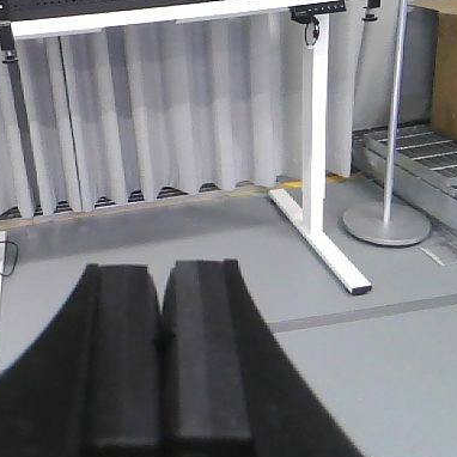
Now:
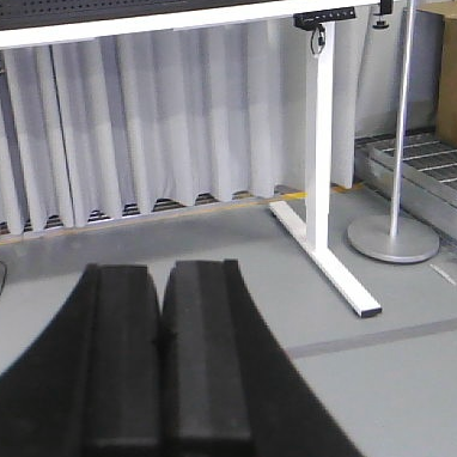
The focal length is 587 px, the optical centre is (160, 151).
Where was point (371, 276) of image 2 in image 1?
[363, 258]
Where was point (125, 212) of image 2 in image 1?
[130, 198]
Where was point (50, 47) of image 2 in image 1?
[60, 39]
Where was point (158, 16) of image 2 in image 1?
[160, 8]
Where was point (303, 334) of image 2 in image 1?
[295, 309]
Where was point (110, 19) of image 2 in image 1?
[116, 11]
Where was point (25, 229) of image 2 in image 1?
[36, 213]
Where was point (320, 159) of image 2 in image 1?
[315, 147]
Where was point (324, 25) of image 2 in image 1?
[318, 18]
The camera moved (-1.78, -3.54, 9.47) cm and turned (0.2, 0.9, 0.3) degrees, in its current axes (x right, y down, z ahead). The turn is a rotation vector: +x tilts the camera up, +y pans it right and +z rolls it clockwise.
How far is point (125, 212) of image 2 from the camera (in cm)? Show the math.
Same point in image 1: (130, 198)
Lens distortion: small
With the camera's turn undone = (130, 198) rotated by (-0.2, -0.9, -0.3) degrees = (121, 200)
Shift in y = 200 - 212 = -12 px
Pixels from centre = 200 - 151 = 49 px
Depth = (focal length * move down - pixels from centre * move ahead) / shift = (587 * (-3.54) - 49 * 9.47) / (-12) = (-2077.98 - 464.03) / (-12) = -2542.01 / (-12) = 211.8 cm
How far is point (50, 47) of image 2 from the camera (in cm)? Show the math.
Same point in image 1: (60, 39)
Lens distortion: small
With the camera's turn undone = (60, 39) rotated by (-0.2, -0.9, -0.3) degrees = (50, 41)
Shift in y = 41 - 47 = -6 px, too small to triangulate
Depth: about 183.9 cm
